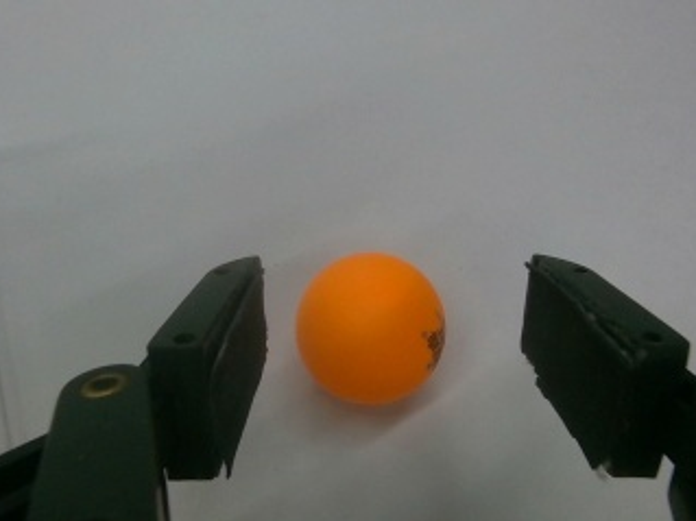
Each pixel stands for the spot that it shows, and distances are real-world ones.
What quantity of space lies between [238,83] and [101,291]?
99 millimetres

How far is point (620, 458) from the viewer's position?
70 millimetres

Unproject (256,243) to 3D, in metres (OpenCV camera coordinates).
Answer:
(-0.031, -0.006, 0.161)

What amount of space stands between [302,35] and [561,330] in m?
0.178

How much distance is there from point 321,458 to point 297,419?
1.3 cm

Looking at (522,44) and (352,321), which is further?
(522,44)

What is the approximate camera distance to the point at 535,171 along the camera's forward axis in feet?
0.611

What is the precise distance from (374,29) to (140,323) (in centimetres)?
16.2

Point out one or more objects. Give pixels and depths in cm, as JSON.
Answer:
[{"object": "orange ball", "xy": [372, 328], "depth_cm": 11.3}]

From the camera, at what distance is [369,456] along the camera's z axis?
13.3cm

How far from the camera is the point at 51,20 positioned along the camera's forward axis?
0.654 feet

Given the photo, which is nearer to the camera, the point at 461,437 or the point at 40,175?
the point at 461,437

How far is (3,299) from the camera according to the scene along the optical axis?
14.4 centimetres

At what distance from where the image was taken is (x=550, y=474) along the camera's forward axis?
13.5cm

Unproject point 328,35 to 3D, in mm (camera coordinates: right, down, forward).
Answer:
(-9, -100, 211)

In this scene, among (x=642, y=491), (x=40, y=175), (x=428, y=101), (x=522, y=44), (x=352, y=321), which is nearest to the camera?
(x=352, y=321)

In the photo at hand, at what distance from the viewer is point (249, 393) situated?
0.281 feet

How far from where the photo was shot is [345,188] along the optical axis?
0.573 ft
